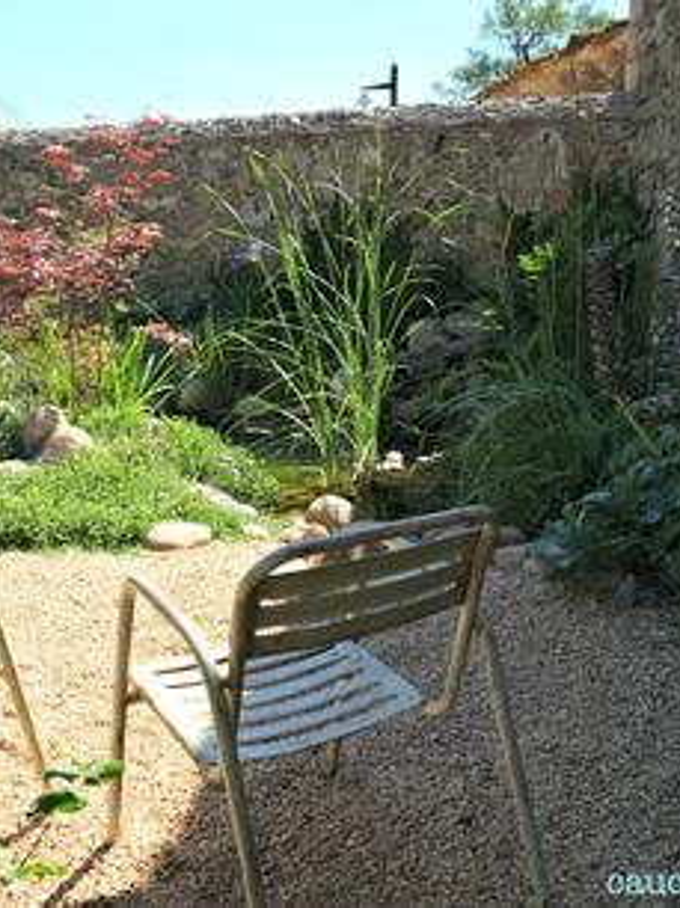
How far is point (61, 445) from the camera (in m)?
5.605
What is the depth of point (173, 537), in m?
4.633
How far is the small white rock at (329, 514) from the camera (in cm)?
481.2
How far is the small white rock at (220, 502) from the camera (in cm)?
520.7
